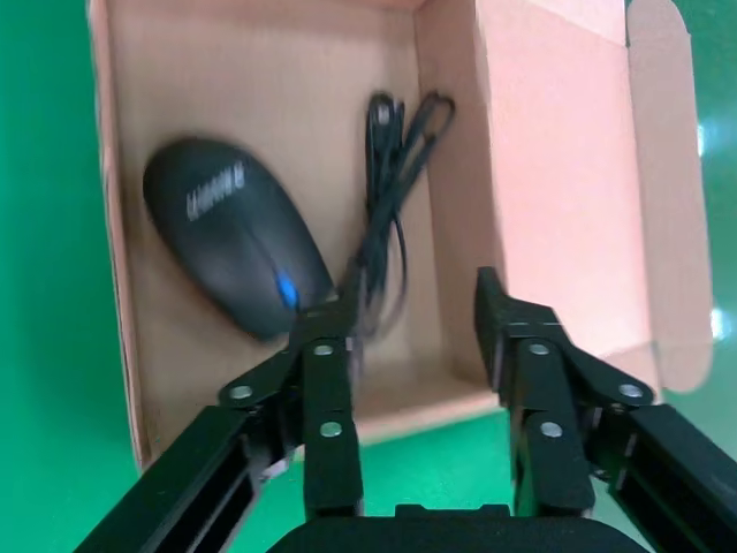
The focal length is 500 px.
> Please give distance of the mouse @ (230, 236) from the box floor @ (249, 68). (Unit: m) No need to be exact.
About 0.10 m
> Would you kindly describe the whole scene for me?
An open cardboard box sits on a bright green surface, with a black computer mouse and its bundled black cable inside. The box's flap is folded open to the right. The two black jaws of a gripper reach in from the bottom of the view.
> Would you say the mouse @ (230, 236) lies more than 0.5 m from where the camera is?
Nope
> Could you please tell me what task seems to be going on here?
The gripper seems to be either packing a computer mouse into a cardboard box or taking it out.
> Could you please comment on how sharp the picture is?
Somewhat blurry, especially on the mouse and cable.
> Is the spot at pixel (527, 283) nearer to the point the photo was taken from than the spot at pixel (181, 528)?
Nope
